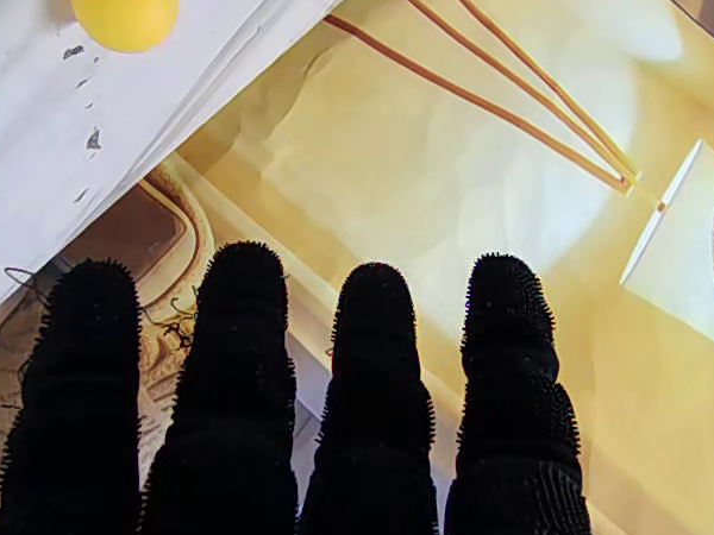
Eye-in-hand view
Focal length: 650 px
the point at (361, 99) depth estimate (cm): 64.8
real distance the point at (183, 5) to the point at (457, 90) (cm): 40.5
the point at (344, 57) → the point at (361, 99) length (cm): 5.0
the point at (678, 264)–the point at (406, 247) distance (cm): 30.6
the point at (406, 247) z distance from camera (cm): 61.7
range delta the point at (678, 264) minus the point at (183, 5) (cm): 36.2
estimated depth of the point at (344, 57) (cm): 65.6
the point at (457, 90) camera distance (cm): 68.4
